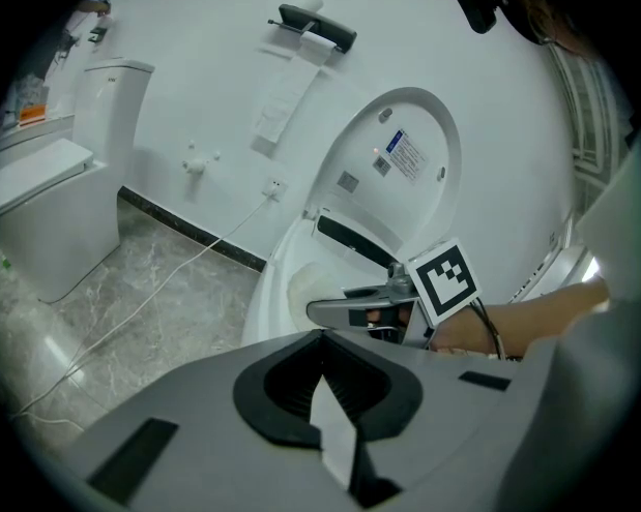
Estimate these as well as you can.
Q1. Give the depth of pixel (456,276) relative to the camera. Report lengths in cm. Digits only.
A1. 12.1

Q2. Give the depth of pixel (420,285) relative to the camera. Report lengths in cm. Digits only.
A2. 12.8

Q3. Give the depth of pixel (423,174) relative to the camera. Report lengths in cm. Digits only.
A3. 40.6

Q4. Give the depth of pixel (415,322) relative to the camera. Report lengths in cm. Digits only.
A4. 12.9

